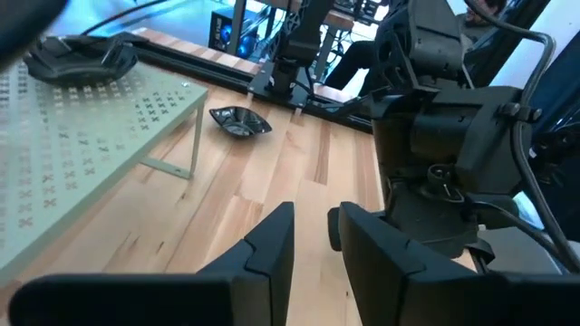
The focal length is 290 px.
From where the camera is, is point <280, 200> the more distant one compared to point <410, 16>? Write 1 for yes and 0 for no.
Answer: 1
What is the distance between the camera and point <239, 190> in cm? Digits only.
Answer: 41.4
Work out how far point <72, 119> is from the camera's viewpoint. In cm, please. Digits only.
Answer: 23.4
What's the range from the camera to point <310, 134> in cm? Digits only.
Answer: 58.0
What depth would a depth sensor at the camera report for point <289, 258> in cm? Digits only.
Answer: 8.7
